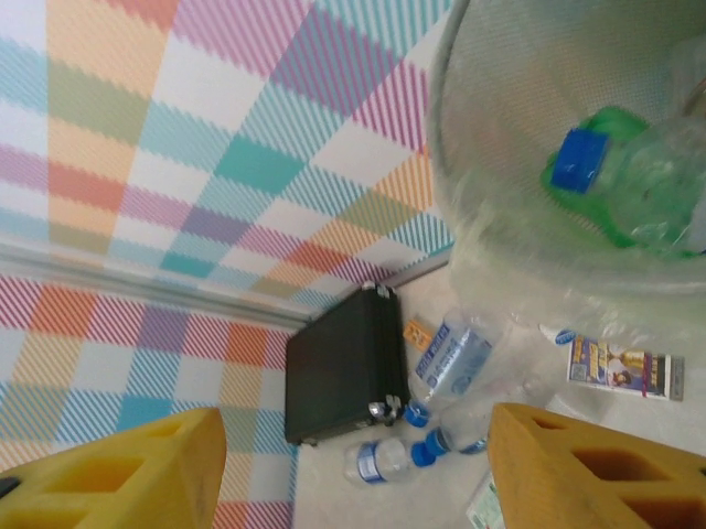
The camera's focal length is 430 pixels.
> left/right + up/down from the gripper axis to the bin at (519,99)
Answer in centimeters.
10.5 cm right, 4.7 cm up
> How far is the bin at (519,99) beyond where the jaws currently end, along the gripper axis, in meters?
0.222 m
